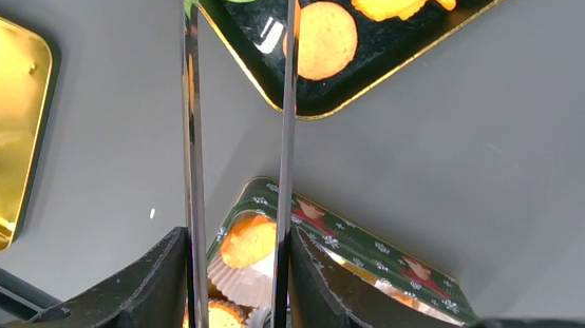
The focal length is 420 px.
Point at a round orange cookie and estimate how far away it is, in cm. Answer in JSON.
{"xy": [328, 38], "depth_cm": 23.6}
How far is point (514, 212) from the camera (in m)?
0.264
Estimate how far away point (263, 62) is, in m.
0.253
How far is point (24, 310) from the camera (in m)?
0.364
